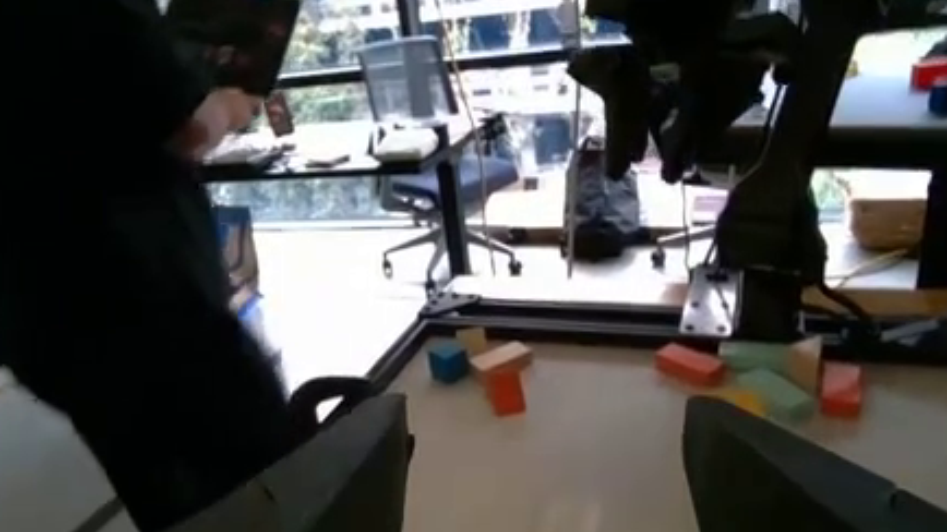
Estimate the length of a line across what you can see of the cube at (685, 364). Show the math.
Physical size ≈ 6.4 cm
Edge pixels: (658, 355), (724, 378)
Apparent size = √((724 - 658)² + (378 - 355)²) = 70 px
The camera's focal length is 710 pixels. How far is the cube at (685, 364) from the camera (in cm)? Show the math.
Depth = focal length · physical size / apparent size = 710 · 6.4 / 70 = 64.9 cm
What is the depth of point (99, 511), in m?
2.09
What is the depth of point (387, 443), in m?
0.09
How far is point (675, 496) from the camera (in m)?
0.53
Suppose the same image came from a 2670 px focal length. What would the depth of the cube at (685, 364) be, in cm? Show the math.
Depth = focal length · physical size / apparent size = 2670 · 6.4 / 70 = 244.1 cm
